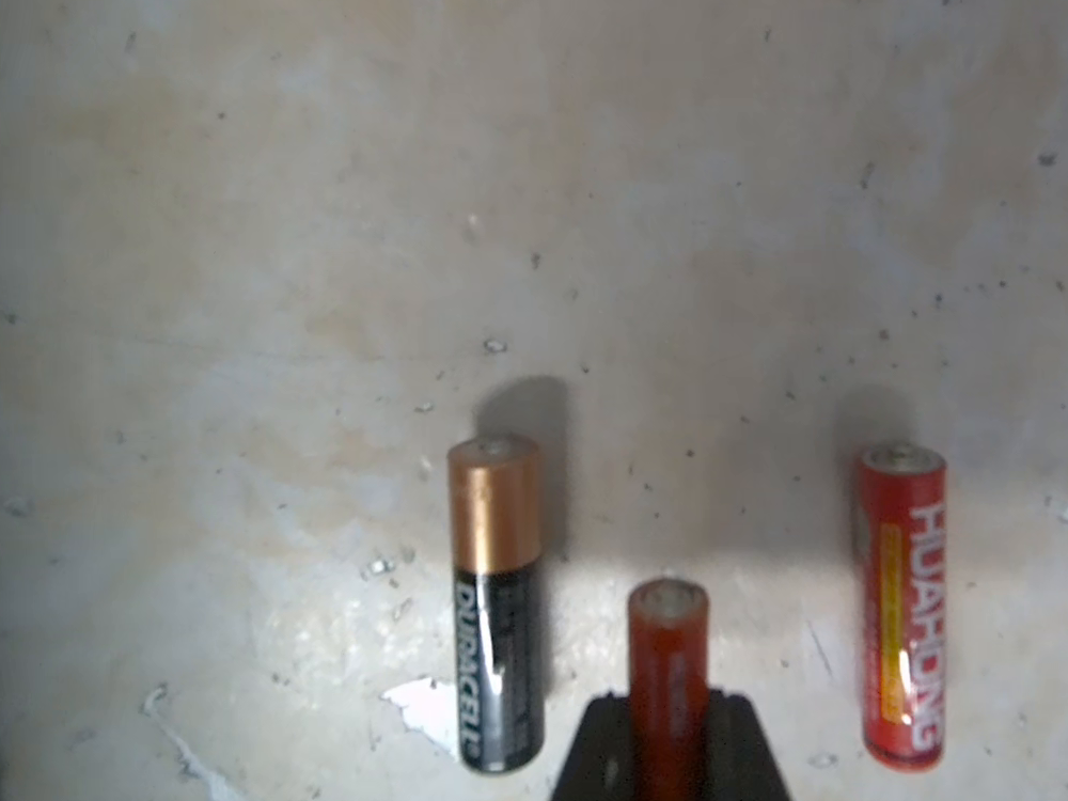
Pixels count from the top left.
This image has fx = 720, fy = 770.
Q: depth from camera for the red battery at (897, 527)
Report lengths in cm. Roughly is fine. Return JSON.
A: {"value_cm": 11}
Q: Tell me how long the black-and-copper battery at (491, 465) is, end to end. Report lengths in cm. Roughly is fine. Return JSON.
A: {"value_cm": 5}
Q: How far is the orange battery at (669, 607) from the black-and-copper battery at (491, 465), in cm? Roughly is fine. Return JSON.
A: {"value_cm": 4}
Q: Tell me the distance from the viewpoint to the black-and-copper battery at (491, 465). Report lengths in cm. Roughly is fine. Return JSON.
A: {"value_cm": 10}
